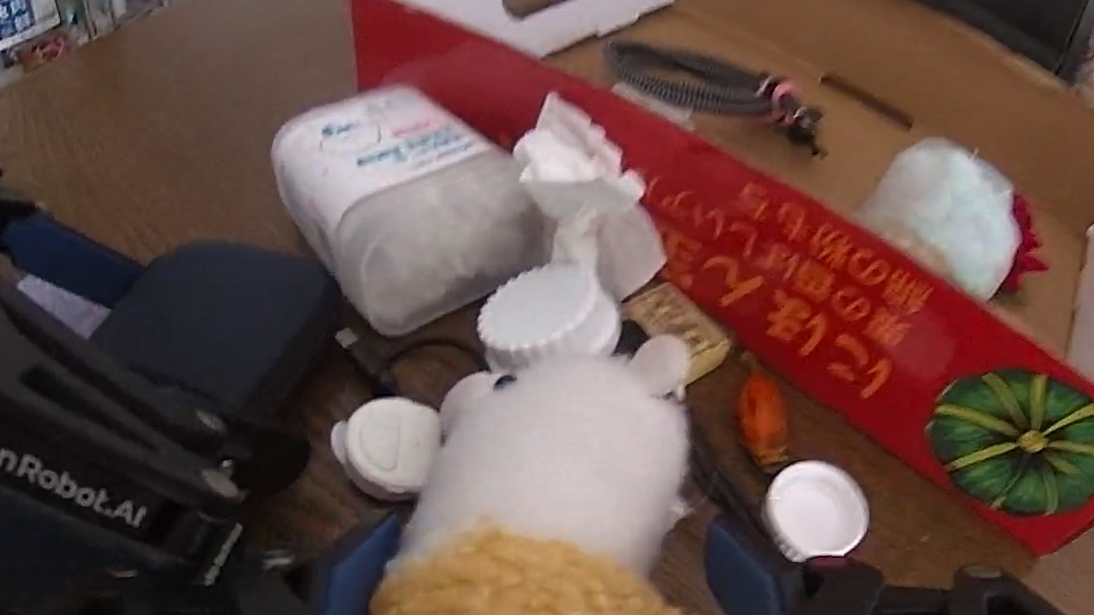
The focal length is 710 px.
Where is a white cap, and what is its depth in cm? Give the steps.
Location: (552, 309)
Edges: (477, 326), (614, 302)
Apparent size = √((614 − 477)² + (326 − 302)²) = 139 px
Actual size ≈ 4.1 cm
Depth = focal length × actual size / apparent size = 710 × 4.1 / 139 = 20.9 cm
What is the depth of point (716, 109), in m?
0.293
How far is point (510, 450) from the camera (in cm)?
13.5
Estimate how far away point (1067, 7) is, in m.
0.310
